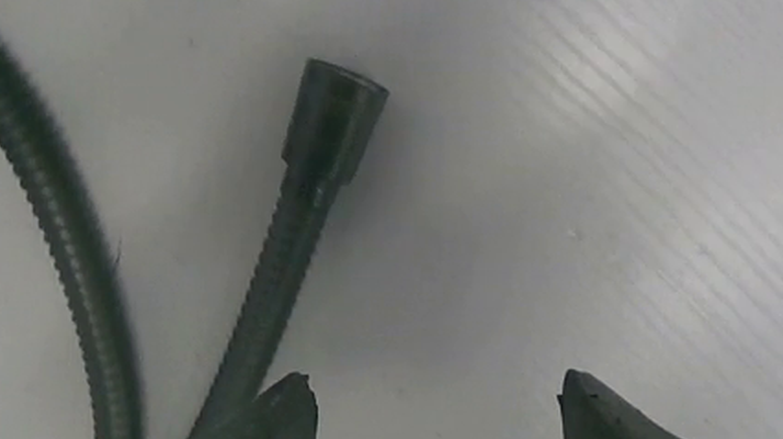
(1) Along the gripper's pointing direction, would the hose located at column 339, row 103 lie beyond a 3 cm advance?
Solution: yes
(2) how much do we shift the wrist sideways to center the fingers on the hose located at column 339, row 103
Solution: 2.5 cm left
